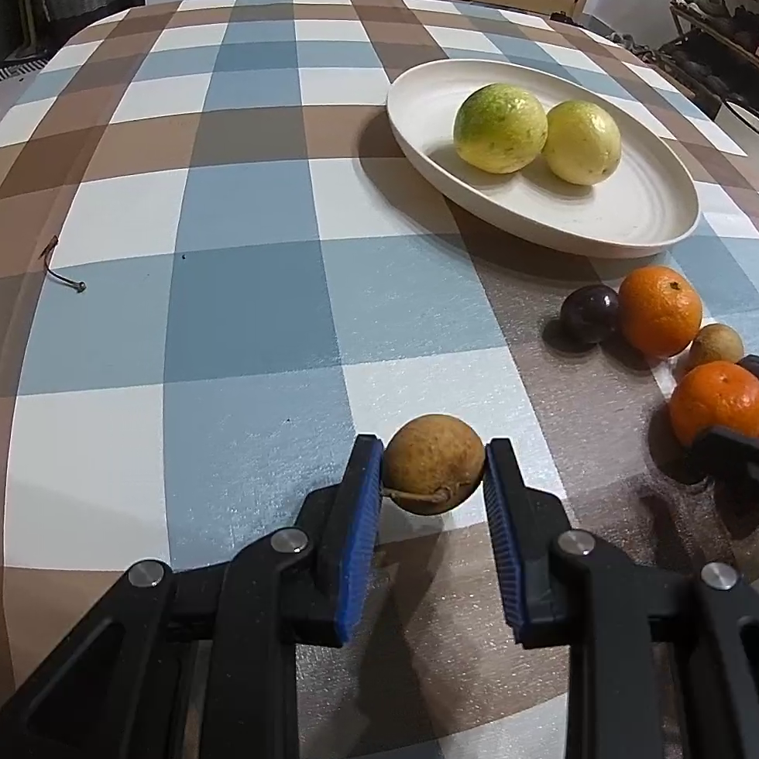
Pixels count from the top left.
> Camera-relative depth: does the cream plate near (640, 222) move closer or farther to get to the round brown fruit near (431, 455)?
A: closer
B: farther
A
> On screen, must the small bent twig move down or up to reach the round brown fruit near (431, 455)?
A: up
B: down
B
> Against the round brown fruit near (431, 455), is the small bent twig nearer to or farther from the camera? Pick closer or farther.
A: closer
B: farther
B
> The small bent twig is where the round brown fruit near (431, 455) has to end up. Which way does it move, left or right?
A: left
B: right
A
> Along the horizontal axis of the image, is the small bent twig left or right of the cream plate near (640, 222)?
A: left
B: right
A
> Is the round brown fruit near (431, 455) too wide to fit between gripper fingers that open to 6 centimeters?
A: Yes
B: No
B
